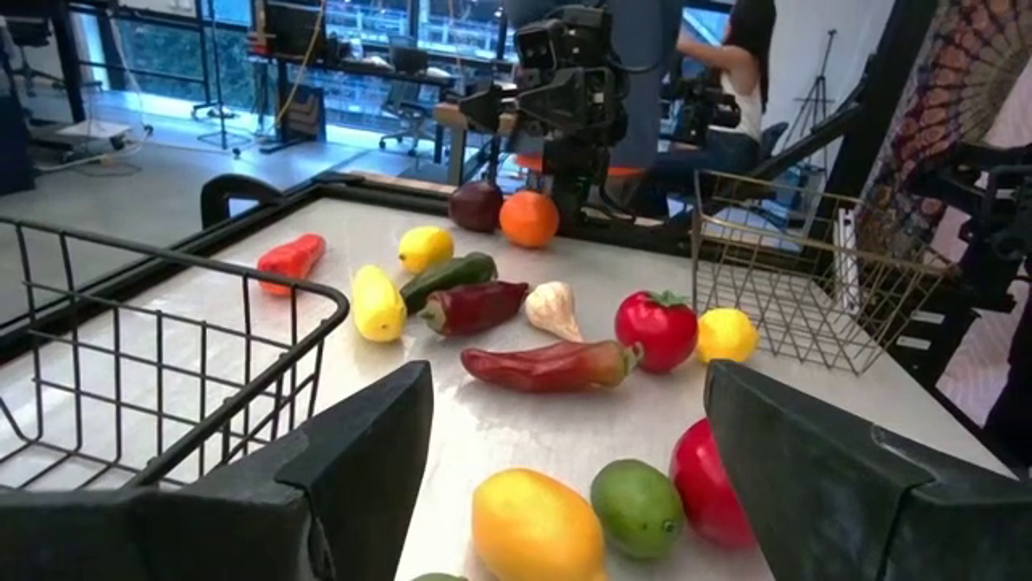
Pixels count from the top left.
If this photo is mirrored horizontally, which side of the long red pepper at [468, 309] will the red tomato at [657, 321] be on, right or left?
left
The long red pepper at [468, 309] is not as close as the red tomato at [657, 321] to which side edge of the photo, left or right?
right
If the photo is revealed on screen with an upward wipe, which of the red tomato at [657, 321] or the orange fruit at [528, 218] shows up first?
the red tomato
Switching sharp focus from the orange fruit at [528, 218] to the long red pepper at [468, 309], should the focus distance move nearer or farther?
nearer
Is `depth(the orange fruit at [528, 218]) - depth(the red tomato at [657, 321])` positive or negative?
positive
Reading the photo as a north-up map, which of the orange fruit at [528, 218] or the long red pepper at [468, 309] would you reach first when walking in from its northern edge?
the orange fruit
